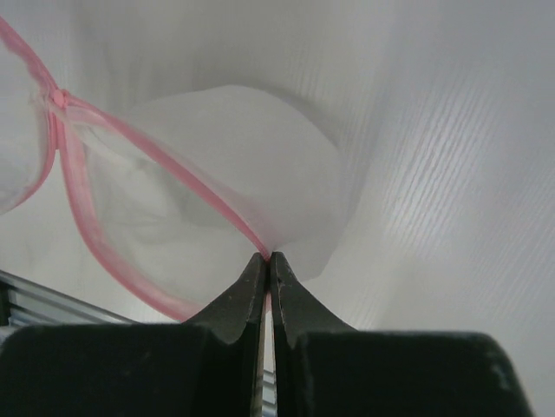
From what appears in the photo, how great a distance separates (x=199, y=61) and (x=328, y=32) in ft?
0.32

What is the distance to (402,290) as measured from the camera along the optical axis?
11.54 inches

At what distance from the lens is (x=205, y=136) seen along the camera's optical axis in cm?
27.1

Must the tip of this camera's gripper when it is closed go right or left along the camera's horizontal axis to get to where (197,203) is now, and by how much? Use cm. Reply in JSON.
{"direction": "left", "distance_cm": 6.4}

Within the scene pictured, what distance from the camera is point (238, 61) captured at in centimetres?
25.2

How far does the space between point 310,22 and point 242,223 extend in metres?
0.16

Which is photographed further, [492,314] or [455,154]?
[492,314]

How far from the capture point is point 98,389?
1.20 inches

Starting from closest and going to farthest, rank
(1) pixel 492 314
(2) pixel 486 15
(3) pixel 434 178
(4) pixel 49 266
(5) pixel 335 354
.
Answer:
(5) pixel 335 354, (2) pixel 486 15, (3) pixel 434 178, (1) pixel 492 314, (4) pixel 49 266

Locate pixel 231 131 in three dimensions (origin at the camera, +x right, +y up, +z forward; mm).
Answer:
(-36, 63, 267)

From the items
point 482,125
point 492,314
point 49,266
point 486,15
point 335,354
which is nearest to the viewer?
point 335,354

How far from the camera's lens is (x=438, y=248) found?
0.27 metres

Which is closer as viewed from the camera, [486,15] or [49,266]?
[486,15]

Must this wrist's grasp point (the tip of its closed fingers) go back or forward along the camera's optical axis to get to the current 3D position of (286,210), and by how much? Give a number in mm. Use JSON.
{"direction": "forward", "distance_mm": 130}

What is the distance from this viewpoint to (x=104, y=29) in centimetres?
26.7

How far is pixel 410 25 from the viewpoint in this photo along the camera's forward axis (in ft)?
0.72

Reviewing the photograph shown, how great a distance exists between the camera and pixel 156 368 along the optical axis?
0.103 feet

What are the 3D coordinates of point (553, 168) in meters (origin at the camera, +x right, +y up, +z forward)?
(0.190, 0.029, 0.231)

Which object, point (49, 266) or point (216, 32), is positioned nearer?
point (216, 32)

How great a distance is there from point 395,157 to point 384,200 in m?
0.03

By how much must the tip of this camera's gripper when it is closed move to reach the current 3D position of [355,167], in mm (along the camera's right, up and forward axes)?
(64, 54, 113)

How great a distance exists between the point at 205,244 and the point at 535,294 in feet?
0.89

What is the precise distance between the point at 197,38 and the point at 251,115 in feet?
0.23

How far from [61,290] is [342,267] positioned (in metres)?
0.33

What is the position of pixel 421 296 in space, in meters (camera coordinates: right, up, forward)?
(0.124, -0.073, 0.291)

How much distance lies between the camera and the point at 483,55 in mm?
216

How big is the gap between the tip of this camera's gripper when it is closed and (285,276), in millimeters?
37
